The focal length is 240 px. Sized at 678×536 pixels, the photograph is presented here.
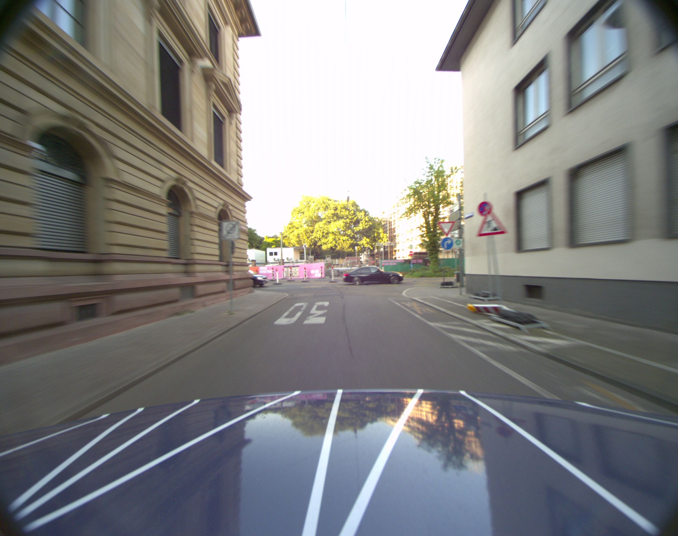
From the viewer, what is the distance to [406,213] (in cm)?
2429

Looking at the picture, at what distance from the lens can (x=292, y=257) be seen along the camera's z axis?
4506cm

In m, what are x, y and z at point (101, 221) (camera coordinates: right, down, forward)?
(-5.63, -1.15, 5.60)

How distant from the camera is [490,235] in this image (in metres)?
6.08

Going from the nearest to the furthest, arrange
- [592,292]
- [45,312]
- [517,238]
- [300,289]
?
[45,312] < [592,292] < [517,238] < [300,289]

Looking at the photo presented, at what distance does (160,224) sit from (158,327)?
3109 millimetres

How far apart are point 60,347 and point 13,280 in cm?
137

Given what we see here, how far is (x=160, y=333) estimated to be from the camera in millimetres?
6117

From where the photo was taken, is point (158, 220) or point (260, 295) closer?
point (158, 220)

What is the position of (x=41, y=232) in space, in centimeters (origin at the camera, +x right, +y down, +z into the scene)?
(-599, -77, 478)

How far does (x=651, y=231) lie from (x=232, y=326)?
31.8 ft

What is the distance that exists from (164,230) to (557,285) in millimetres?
11710

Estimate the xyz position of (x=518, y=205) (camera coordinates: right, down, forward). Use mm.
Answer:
(5997, -2173, 8001)

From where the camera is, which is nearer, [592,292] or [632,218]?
[632,218]

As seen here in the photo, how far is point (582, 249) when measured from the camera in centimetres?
599

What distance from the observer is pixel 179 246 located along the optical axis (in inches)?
347

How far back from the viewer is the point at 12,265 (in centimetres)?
395

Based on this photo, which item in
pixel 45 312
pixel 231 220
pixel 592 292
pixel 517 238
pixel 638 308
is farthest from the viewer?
pixel 231 220

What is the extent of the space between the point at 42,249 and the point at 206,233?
529 cm

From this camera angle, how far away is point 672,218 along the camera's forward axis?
4324 millimetres

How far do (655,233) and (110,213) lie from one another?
11585 millimetres

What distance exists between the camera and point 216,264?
10.7 meters

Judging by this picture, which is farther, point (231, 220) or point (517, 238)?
point (231, 220)
